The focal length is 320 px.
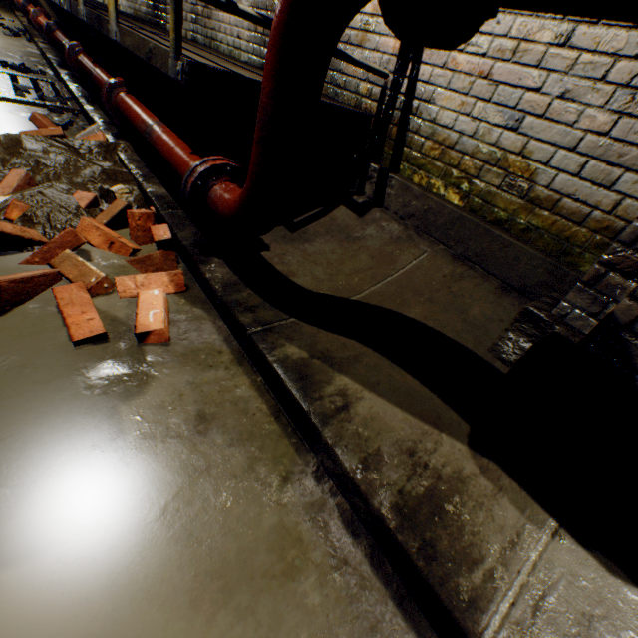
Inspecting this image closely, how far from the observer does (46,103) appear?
11.5ft

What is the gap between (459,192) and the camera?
2053 mm

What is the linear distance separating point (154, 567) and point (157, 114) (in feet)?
10.3

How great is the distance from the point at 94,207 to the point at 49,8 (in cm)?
615

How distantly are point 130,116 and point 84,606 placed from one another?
3.01m

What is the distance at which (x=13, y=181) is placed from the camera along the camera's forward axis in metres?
1.95

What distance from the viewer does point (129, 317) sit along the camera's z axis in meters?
1.50

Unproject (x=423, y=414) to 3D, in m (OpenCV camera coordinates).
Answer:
(0.43, 0.40, 1.33)

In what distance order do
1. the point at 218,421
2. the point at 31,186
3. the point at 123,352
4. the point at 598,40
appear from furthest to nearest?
the point at 31,186 > the point at 598,40 > the point at 123,352 > the point at 218,421

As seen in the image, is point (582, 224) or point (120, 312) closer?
point (120, 312)

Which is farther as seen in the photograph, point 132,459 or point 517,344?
point 517,344

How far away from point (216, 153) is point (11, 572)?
2217 mm

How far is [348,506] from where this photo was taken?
111 cm

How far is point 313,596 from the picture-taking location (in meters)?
0.89

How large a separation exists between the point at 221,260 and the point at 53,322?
32.8 inches

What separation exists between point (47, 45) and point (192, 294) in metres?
7.84

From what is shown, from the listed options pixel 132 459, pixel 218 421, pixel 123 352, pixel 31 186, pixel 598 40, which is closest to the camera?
pixel 132 459

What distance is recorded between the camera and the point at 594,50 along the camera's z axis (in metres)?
1.46

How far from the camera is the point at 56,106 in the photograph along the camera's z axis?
3.54 metres

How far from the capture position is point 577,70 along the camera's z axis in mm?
1518

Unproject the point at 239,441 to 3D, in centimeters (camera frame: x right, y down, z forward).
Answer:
(-29, 45, 118)

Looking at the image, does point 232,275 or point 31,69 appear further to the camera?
point 31,69

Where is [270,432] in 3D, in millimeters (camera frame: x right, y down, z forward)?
(-188, 441, 1243)
